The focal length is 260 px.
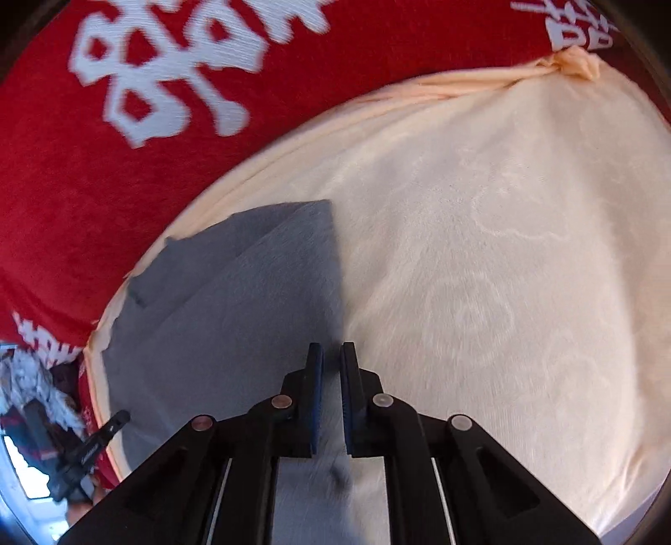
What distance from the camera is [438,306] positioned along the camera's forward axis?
0.132 metres

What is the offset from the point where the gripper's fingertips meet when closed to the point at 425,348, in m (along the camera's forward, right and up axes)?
(0.001, 0.048, 0.002)

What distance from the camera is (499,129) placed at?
13.0 cm

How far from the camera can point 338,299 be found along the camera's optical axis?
0.496ft

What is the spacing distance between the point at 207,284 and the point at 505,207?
0.755 feet

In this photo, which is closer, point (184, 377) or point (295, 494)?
point (295, 494)

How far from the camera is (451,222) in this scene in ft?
0.457

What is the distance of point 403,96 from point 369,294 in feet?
0.525

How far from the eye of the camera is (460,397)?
11.4 centimetres

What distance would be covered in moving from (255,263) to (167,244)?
15.7cm

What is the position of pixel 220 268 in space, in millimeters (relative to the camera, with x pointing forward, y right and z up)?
(199, -93, 13)

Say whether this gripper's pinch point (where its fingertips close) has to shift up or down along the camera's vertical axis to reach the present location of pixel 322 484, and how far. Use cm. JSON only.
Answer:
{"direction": "down", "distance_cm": 9.2}

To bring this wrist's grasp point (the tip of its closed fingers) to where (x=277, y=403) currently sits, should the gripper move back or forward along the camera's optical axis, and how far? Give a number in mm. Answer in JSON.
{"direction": "back", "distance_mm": 54}

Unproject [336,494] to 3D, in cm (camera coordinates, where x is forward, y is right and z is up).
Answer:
(12.3, 0.2, -13.3)

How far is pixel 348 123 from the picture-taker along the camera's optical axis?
179 mm

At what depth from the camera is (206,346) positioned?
0.638ft

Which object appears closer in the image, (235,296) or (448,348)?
(448,348)

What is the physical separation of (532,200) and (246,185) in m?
0.226

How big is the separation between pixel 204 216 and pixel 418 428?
250 millimetres

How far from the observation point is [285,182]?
192 mm

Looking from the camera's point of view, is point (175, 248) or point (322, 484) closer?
point (322, 484)

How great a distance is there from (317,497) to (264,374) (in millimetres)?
95

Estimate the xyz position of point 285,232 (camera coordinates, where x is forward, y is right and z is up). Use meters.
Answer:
(0.177, -0.033, 0.037)

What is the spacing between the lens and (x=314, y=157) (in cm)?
18.7

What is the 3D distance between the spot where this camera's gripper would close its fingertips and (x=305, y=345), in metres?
0.030
